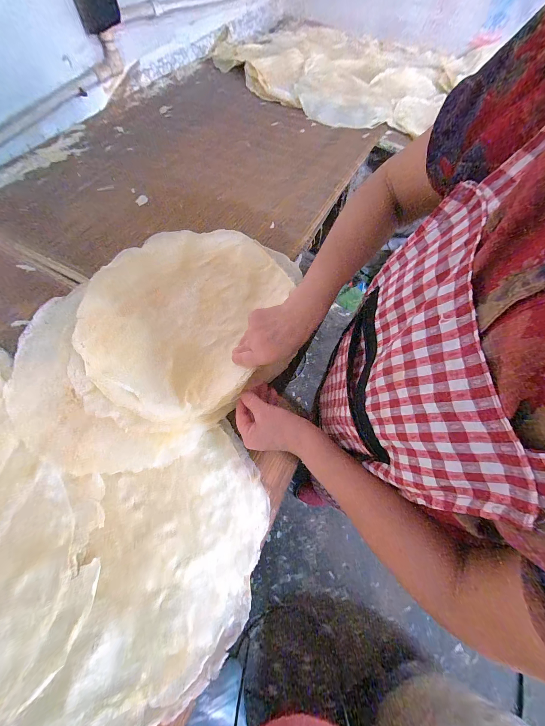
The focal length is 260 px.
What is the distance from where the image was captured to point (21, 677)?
0.26 m

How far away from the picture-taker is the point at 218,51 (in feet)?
3.14

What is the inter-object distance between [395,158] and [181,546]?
0.55 metres

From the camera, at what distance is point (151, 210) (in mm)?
589

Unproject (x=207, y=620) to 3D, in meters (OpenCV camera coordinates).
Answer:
(-0.076, 0.300, 0.300)

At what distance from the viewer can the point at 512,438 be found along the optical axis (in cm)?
14.6

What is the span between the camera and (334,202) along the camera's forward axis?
2.086 ft

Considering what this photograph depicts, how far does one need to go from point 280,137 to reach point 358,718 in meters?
1.58

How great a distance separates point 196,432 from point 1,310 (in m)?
0.44

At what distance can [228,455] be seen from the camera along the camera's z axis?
367mm

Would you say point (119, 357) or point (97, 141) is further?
point (97, 141)

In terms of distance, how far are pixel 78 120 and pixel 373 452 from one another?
112.5 centimetres

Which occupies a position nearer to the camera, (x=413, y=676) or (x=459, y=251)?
(x=459, y=251)

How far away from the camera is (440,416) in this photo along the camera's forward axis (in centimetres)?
17.9

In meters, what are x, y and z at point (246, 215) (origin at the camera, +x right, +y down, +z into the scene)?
(-0.060, -0.338, 0.590)

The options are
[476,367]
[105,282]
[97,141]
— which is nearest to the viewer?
[476,367]

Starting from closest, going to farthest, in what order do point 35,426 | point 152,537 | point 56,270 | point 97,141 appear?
1. point 152,537
2. point 35,426
3. point 56,270
4. point 97,141

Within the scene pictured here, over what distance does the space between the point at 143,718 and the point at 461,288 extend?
490mm

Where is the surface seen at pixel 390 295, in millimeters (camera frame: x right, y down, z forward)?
(114, -66, 248)

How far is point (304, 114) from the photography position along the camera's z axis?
2.611ft

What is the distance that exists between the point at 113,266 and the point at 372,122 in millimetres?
892

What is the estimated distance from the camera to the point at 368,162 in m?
0.77
